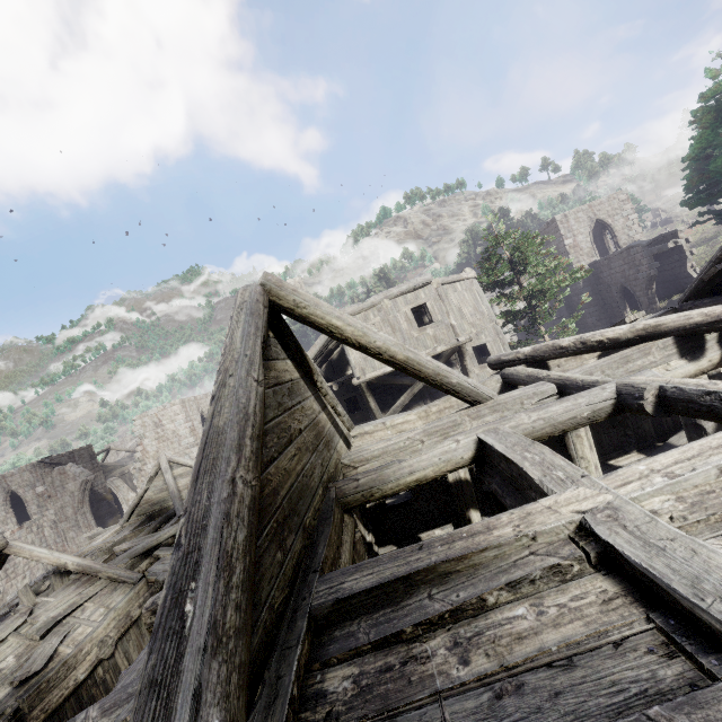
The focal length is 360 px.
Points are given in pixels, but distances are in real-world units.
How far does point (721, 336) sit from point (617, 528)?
6506 millimetres

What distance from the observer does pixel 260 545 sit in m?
2.71

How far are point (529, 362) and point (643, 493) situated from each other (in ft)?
22.0

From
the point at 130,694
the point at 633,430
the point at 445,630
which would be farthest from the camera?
the point at 633,430

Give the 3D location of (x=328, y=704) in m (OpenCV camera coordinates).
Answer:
(-0.18, 1.97, 2.07)

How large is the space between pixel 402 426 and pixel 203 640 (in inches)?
304

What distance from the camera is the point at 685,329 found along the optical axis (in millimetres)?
6340

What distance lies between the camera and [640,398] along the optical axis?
442cm

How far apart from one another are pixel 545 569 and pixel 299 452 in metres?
2.92

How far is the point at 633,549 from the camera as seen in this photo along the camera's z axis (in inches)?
84.2

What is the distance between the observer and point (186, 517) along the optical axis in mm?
2109

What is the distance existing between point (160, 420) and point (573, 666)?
110 feet

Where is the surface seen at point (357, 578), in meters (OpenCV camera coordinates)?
(-0.03, 1.71, 2.84)

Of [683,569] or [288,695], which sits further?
[288,695]

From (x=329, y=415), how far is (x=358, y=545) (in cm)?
269

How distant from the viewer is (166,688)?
143 cm

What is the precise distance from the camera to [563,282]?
680 inches

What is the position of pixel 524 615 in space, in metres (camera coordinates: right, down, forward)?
(0.98, 1.52, 2.16)

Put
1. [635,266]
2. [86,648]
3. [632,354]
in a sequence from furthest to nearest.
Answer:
[635,266] → [86,648] → [632,354]

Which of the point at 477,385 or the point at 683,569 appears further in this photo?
the point at 477,385

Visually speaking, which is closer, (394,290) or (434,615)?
(434,615)

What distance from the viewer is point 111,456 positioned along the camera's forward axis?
71.9 m

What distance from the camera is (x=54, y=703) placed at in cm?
914
